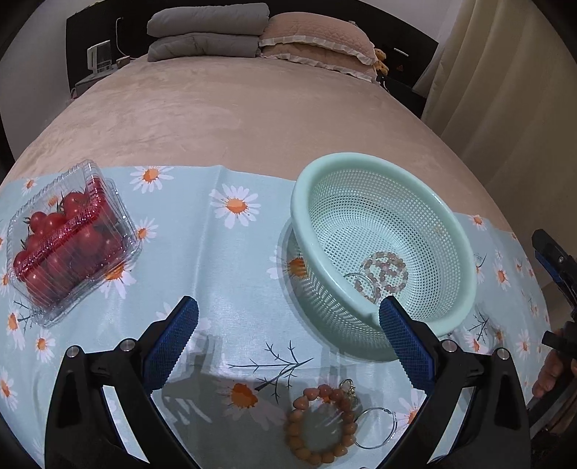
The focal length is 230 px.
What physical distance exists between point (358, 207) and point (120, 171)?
339 millimetres

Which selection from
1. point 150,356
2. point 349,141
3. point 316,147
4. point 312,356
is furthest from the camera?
point 349,141

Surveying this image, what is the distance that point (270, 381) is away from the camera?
155 millimetres

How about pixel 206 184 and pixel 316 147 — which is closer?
pixel 206 184

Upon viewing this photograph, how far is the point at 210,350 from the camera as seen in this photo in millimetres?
158

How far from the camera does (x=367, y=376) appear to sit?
0.566 feet

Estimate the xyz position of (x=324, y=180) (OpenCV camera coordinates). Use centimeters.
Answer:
(3.7, -5.7, 23.0)

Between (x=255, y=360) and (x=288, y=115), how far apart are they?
1.471ft

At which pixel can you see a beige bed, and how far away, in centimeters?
(252, 107), 43.1 centimeters

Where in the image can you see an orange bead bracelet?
(321, 423)

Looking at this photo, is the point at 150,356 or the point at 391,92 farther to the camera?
the point at 391,92

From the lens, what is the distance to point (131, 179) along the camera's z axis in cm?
24.2

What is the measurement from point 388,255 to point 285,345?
0.165 metres

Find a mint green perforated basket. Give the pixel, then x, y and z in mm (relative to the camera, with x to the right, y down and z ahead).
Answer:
(449, 231), at (194, -4, 222)

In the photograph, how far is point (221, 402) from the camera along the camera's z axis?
5.29 inches

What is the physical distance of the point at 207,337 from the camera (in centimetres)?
16.3

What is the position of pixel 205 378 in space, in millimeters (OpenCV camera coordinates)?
(-65, 114, 143)

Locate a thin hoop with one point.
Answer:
(378, 427)

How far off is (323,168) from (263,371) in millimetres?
194

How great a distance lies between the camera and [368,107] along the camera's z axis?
0.623m

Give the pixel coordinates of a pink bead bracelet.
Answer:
[385,275]

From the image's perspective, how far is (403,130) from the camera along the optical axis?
57.3cm

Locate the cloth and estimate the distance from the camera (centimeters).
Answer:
(230, 275), 20.1 centimeters
